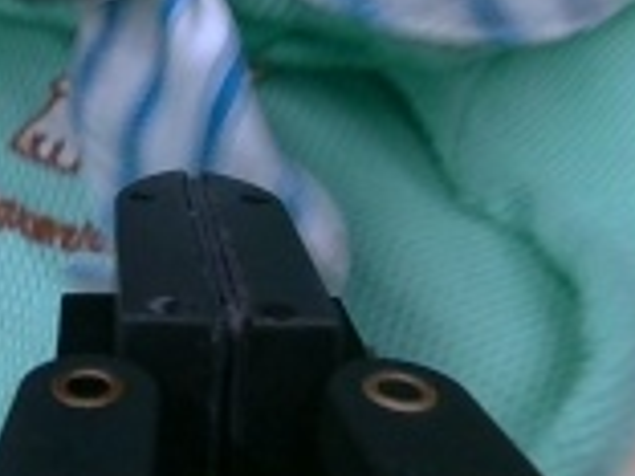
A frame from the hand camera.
Looking at this photo, what's the depth of the spot at pixel column 205, row 120?
3.9 in.

The spot at pixel column 425, row 2 — depth?
5.0 in.

In the actual world, the spot at pixel column 315, row 2 is how far from the spot at pixel column 128, row 34?
1.0 in.

